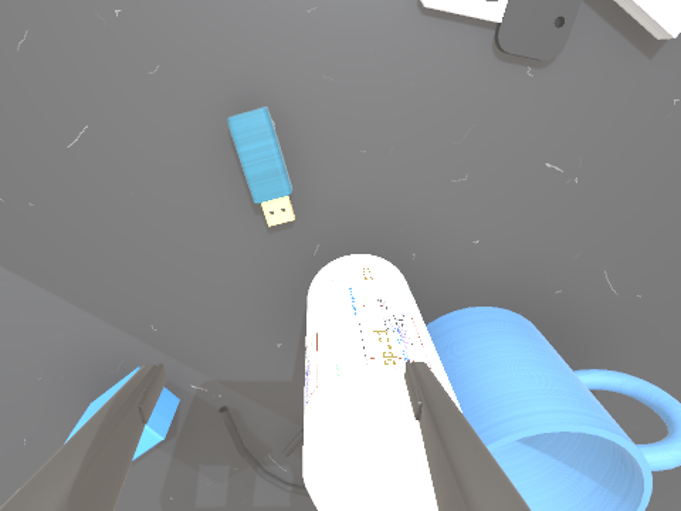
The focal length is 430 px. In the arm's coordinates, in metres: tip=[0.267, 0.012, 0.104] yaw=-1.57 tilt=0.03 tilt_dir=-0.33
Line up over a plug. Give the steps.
Plug: pixel (263, 163)
Going straight down, the gripper lands at: (297, 241)
Offset right in the picture ≈ -0.013 m
Offset up in the picture ≈ 0.039 m
Picture right, in the arm's axes = (cos(yaw), sin(yaw)) = (cos(-1.57), sin(-1.57)) = (0.001, -1.000)
Picture up, in the arm's axes = (-sin(yaw), cos(yaw)) = (1.000, 0.001)
Move = offset right × picture right + offset up × picture up = -0.013 × (0.001, -1.000) + 0.039 × (1.000, 0.001) = (0.039, 0.013) m
Target = tip + move = (0.267, 0.012) + (0.039, 0.013) = (0.306, 0.025) m
Length of the move = √(0.039² + 0.013²) = 0.041 m
Lined up to begin with (within 0.02 m)? 0.041 ≥ 0.02, so no
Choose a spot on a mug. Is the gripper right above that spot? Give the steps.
Mug: pixel (549, 398)
Going straight down, the gripper lands at: (297, 241)
Offset right in the picture ≈ 0.094 m
Offset up in the picture ≈ -0.037 m
Picture right, in the arm's axes = (cos(yaw), sin(yaw)) = (cos(-1.57), sin(-1.57)) = (0.001, -1.000)
Picture up, in the arm's axes = (-sin(yaw), cos(yaw)) = (1.000, 0.001)
Move = offset right × picture right + offset up × picture up = 0.094 × (0.001, -1.000) + (-0.037) × (1.000, 0.001) = (-0.037, -0.094) m
Target = tip + move = (0.267, 0.012) + (-0.037, -0.094) = (0.230, -0.082) m
Length of the move = √((-0.037)² + (-0.094)²) = 0.101 m
Lined up (within 0.02 m)? 0.101 ≥ 0.02, so no
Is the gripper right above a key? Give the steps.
Key: pixel (521, 23)
Going straight down, the gripper lands at: (297, 241)
Offset right in the picture ≈ 0.088 m
Offset up in the picture ≈ 0.089 m
Picture right, in the arm's axes = (cos(yaw), sin(yaw)) = (cos(-1.57), sin(-1.57)) = (0.001, -1.000)
Picture up, in the arm's axes = (-sin(yaw), cos(yaw)) = (1.000, 0.001)
Move = offset right × picture right + offset up × picture up = 0.088 × (0.001, -1.000) + 0.089 × (1.000, 0.001) = (0.089, -0.088) m
Target = tip + move = (0.267, 0.012) + (0.089, -0.088) = (0.356, -0.076) m
Length of the move = √(0.089² + (-0.088)²) = 0.125 m
Lined up (within 0.02 m)? 0.125 ≥ 0.02, so no
